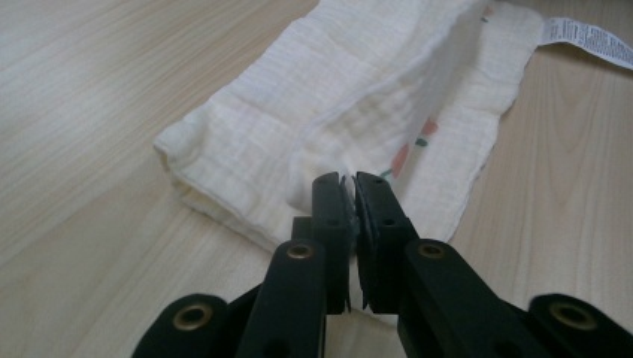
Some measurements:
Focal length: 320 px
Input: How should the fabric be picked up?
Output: Pinch a fold gently and lift slowly.
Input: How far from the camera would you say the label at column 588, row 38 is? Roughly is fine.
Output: 239 mm
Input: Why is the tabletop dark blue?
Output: The tabletop isn't dark blue; it has a light wood-grain look.
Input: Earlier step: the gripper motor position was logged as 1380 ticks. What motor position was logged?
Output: 1380 ticks
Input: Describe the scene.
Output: A folded, cream-coloured cloth with a few reddish and green printed marks lies on a pale wood-grain surface. A black gripper reaches in from the bottom with its jaws close together at the fabric, and a white printed tag sticks out at the upper right.
